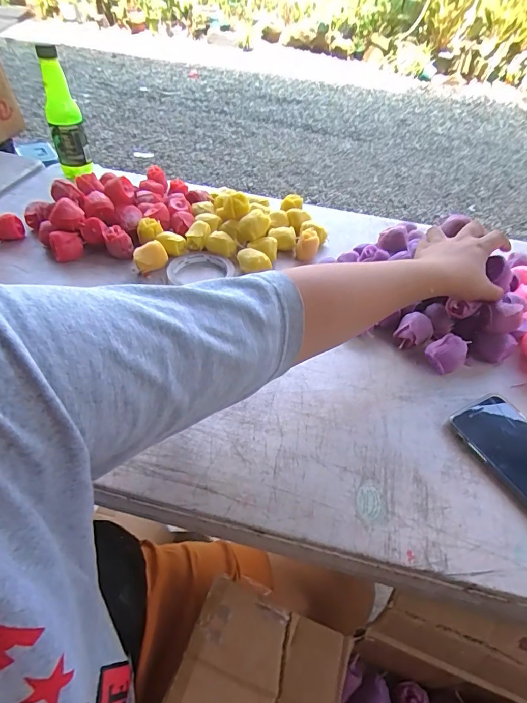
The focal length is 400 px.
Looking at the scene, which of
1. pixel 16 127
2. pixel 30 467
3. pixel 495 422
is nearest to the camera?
pixel 30 467

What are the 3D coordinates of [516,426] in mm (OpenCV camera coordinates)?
(260, 76, 407)

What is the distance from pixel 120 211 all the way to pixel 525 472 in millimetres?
590

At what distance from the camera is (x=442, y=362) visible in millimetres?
438

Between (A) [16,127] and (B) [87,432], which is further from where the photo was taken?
(A) [16,127]

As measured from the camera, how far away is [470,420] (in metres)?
0.406

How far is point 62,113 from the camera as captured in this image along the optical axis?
64.4 centimetres

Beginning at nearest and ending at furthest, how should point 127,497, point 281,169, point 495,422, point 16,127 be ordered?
1. point 127,497
2. point 495,422
3. point 16,127
4. point 281,169

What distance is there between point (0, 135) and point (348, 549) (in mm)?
1338

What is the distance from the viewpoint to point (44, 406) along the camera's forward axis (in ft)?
0.561

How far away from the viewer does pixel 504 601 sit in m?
0.317

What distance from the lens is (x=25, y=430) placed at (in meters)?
0.166

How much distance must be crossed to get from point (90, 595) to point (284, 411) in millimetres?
225

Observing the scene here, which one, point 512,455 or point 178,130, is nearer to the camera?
point 512,455

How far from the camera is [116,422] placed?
20.7 cm

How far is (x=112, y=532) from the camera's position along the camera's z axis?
482 millimetres

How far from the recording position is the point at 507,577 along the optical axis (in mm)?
319

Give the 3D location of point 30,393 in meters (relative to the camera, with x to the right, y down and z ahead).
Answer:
(-0.097, 0.018, 0.165)

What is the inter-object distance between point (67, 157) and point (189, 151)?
1.912 meters

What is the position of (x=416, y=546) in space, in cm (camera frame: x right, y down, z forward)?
(12.8, 16.3, 33.1)

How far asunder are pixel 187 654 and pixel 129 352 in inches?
13.26

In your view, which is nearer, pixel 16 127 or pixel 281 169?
pixel 16 127
